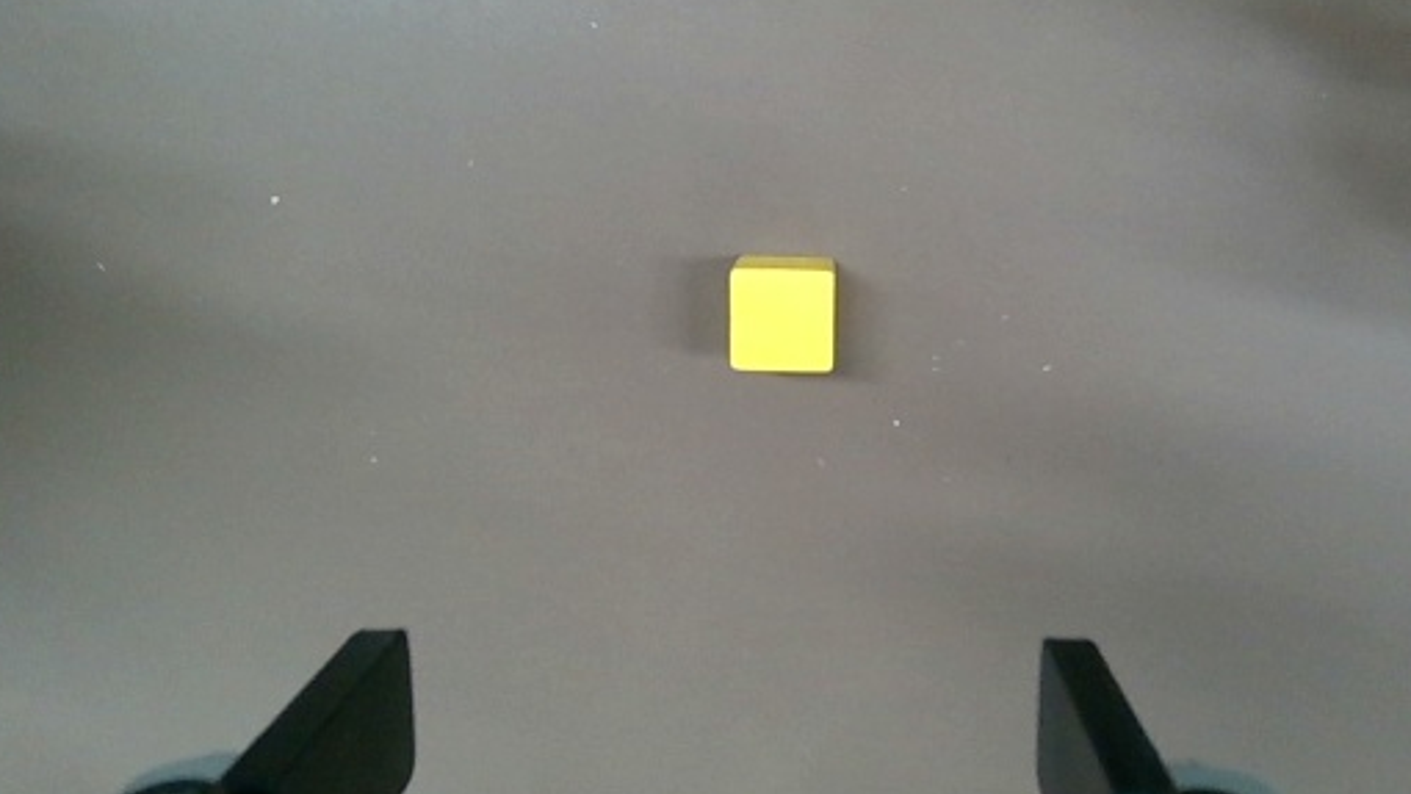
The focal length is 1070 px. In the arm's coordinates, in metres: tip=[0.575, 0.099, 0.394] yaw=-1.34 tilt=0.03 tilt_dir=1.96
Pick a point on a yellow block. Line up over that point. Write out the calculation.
Yellow block: at (784, 297)
Where the gripper would land: (798, 309)
Offset right in the image ~ -0.007 m
Offset up in the image ~ 0.007 m
Image right, in the arm's axes = (cos(yaw), sin(yaw)) = (cos(-1.34), sin(-1.34)) = (0.229, -0.973)
Image up, in the arm's axes = (-sin(yaw), cos(yaw)) = (0.973, 0.229)
Move = offset right * image right + offset up * image up = -0.007 * (0.229, -0.973) + 0.007 * (0.973, 0.229) = (0.005, 0.008) m
Target = tip + move = (0.575, 0.099) + (0.005, 0.008) = (0.580, 0.107) m
Distance to move = sqrt(0.005**2 + 0.008**2) = 0.009 m
Lined up to begin with (within 0.02 m)? 0.009 < 0.02, so yes
